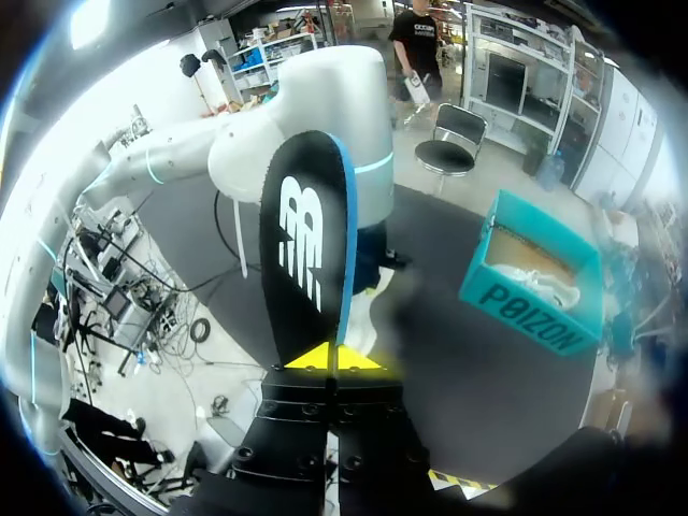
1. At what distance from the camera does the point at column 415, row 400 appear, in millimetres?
398 millimetres
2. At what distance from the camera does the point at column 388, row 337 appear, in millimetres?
487 millimetres
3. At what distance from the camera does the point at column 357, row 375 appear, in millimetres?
86 millimetres
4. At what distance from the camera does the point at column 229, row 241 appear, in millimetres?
731 millimetres
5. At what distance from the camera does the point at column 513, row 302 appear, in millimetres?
373 millimetres
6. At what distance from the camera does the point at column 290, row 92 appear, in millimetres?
149 millimetres
